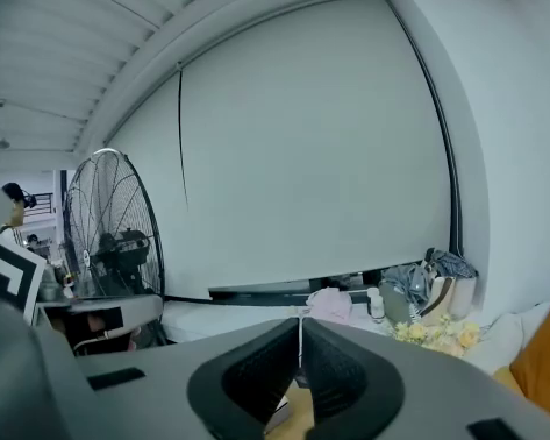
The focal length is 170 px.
What's the range from the camera to the spot at column 200, row 303?
(1) 1.34 metres (2) 2.30 metres
Answer:
1
Which of the two, the spot at column 205, row 293 or the spot at column 443, row 126, is further from the camera?
(1) the spot at column 205, row 293 (2) the spot at column 443, row 126
Answer:
1
Which is nearer to us in this shot, the spot at column 345, row 167 or the spot at column 168, row 108?
(1) the spot at column 345, row 167 (2) the spot at column 168, row 108
Answer:
1
